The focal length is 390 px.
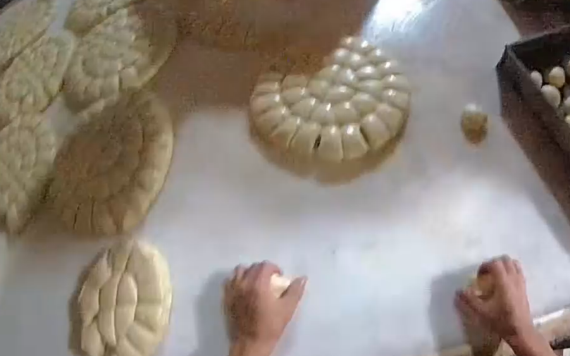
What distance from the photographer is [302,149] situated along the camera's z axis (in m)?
0.596

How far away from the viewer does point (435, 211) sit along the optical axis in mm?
548

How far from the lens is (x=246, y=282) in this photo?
0.507m

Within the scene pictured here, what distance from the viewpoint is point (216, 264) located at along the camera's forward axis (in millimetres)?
575

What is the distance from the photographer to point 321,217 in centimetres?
56.4

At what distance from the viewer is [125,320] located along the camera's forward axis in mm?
521

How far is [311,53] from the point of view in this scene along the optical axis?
2.201 ft

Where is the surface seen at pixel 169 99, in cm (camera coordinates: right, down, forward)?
(-21.5, -14.2, 67.8)

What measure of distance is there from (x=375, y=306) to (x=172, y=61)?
571 millimetres

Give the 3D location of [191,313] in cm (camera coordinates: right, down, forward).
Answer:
(-14.6, 19.2, 54.1)

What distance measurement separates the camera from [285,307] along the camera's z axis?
0.505 meters

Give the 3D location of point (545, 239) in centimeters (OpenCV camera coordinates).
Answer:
(40.7, 9.4, 50.8)

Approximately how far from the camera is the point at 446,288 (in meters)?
0.500

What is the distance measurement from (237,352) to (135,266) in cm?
20.8

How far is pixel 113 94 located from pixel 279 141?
14.18 inches
